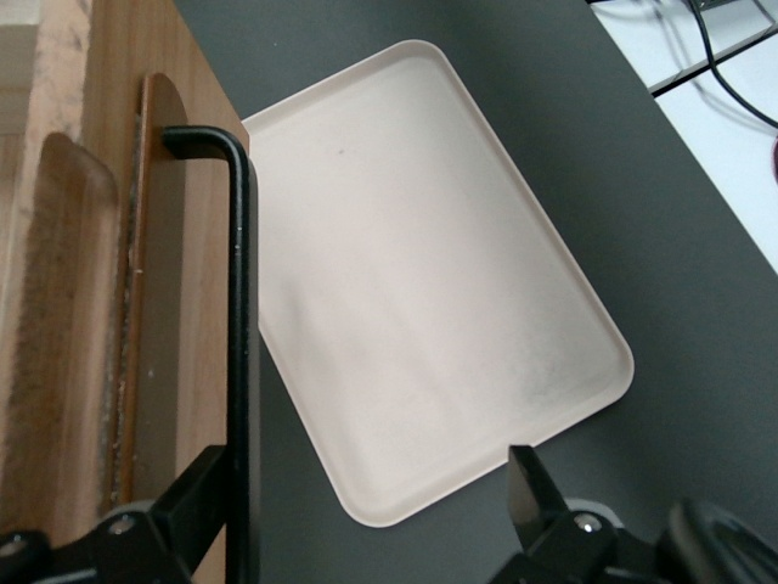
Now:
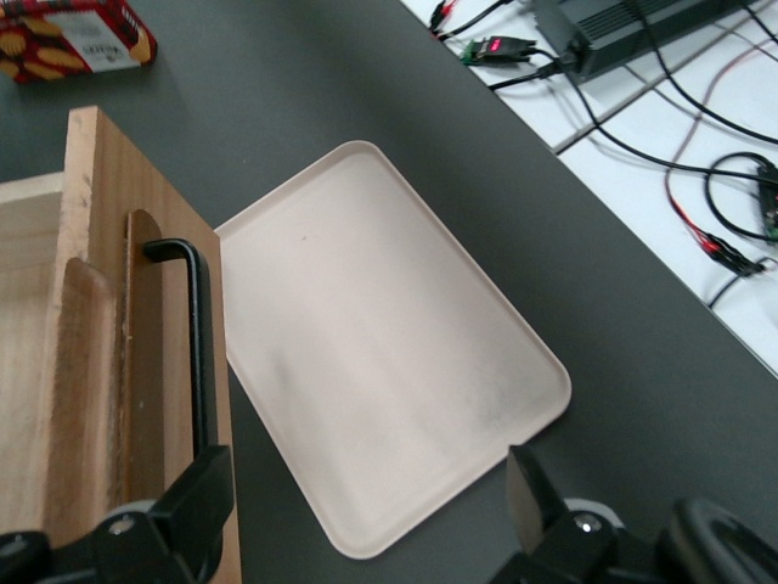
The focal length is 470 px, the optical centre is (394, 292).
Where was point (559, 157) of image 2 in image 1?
[656, 100]
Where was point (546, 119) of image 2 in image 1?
[646, 50]
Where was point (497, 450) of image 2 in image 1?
[538, 430]
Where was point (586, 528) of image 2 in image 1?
on the gripper
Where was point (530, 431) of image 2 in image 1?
[580, 413]
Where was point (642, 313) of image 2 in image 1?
[723, 298]
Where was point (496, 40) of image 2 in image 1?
out of view
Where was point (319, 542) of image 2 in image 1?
[326, 502]
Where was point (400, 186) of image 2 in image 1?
[464, 106]
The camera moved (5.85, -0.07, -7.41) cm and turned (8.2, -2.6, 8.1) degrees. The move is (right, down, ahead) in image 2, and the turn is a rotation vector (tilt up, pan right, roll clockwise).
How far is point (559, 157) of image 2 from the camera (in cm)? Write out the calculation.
In image 1: (656, 100)
Lens distortion: small
Corrected for the turn = (656, 100) rotated by (-8.2, 2.6, -8.1) degrees = (646, 136)
Parallax in x = 646 - 559 = 87 px
Pixels from centre = 646 - 394 = 252 px
Depth = (focal length × move right - pixels from centre × move ahead) / parallax = (470 × 5.85 - 252 × (-7.41)) / 87 = (2749.5 - (-1867.32)) / 87 = 4616.82 / 87 = 53.1 cm
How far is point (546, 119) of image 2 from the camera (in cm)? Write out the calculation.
In image 1: (646, 50)
Lens distortion: small
Corrected for the turn = (646, 50) rotated by (-8.2, 2.6, -8.1) degrees = (626, 93)
Parallax in x = 626 - 546 = 80 px
Pixels from centre = 626 - 394 = 232 px
Depth = (focal length × move right - pixels from centre × move ahead) / parallax = (470 × 5.85 - 232 × (-7.41)) / 80 = (2749.5 - (-1719.12)) / 80 = 4468.62 / 80 = 55.9 cm
